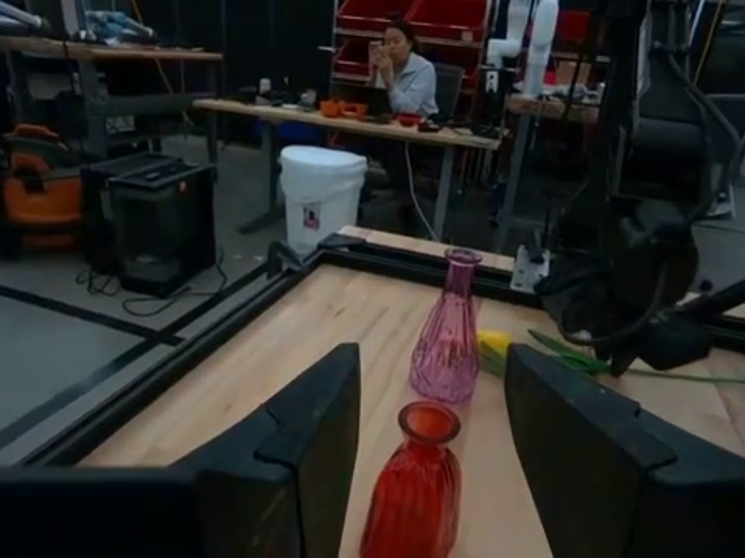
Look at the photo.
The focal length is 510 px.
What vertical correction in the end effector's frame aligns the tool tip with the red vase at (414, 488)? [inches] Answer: down by 6.5 in
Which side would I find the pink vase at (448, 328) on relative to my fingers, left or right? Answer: right
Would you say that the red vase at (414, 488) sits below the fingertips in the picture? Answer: yes
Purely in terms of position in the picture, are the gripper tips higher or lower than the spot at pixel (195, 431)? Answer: higher
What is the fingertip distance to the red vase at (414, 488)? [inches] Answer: ~8.8 in
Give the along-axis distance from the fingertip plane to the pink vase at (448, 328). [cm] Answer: ~34.2 cm
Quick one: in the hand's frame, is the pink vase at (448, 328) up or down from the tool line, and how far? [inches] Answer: down by 5.9 in
